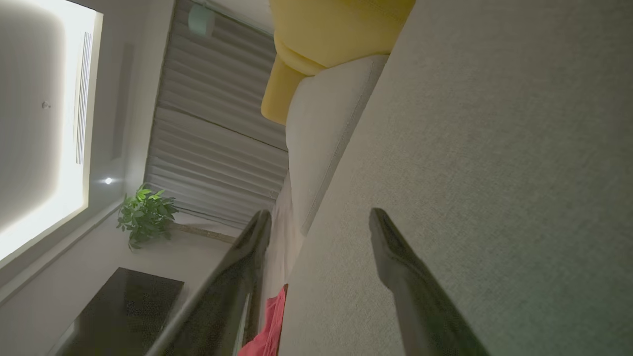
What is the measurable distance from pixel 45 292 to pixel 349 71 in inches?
129.78

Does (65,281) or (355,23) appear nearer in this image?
(355,23)

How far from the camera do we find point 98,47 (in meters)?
2.273

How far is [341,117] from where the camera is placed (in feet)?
2.132

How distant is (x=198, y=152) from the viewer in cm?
380.2

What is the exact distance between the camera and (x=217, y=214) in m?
4.271

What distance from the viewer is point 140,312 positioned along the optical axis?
7.739 feet

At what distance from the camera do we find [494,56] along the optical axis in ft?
0.583

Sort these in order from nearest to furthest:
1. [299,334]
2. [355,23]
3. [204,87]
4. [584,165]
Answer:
[584,165], [299,334], [355,23], [204,87]

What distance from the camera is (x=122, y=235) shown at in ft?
10.323

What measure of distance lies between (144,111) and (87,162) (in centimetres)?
105.9

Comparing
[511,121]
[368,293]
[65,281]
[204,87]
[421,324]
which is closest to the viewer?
[421,324]

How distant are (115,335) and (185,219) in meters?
2.092

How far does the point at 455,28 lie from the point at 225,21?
12.775 ft

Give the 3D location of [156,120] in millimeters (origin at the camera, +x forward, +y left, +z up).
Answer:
(3498, 2334, 1121)

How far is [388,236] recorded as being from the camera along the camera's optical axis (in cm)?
9.0

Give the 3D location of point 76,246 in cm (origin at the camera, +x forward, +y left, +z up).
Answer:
(270.4, 276.8, -56.7)

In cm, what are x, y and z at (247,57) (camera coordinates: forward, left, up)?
(338.4, 97.3, 197.5)

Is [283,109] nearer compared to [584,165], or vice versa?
[584,165]

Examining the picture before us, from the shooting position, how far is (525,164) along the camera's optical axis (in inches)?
5.42

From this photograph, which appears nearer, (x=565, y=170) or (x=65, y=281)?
(x=565, y=170)

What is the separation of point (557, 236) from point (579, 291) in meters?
0.026

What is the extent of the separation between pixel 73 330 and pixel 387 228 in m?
3.040
